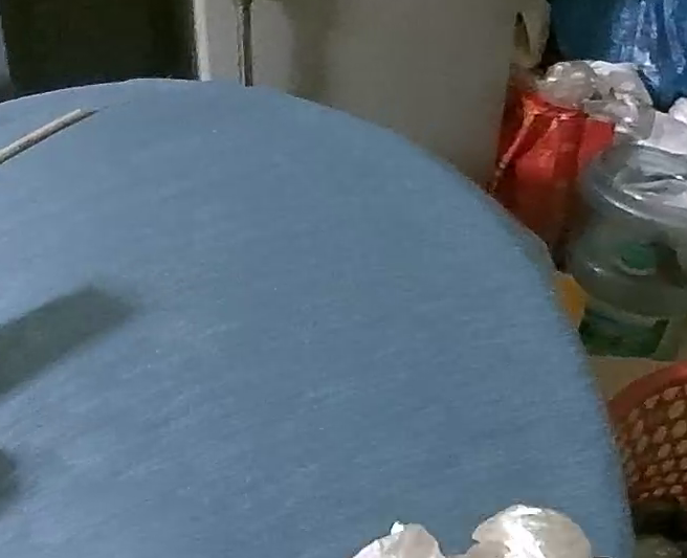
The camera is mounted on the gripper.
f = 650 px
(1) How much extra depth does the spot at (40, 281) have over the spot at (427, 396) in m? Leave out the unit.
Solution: 0.086
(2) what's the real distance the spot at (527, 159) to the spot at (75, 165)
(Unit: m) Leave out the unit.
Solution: 0.830
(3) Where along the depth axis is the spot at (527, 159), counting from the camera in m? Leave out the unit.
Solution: 1.099
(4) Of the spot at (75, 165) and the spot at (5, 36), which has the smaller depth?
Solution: spot at (75, 165)
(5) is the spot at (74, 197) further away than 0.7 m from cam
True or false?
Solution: false
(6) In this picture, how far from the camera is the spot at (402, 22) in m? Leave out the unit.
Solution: 0.897
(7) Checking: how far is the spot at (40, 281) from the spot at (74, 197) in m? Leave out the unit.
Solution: 0.095
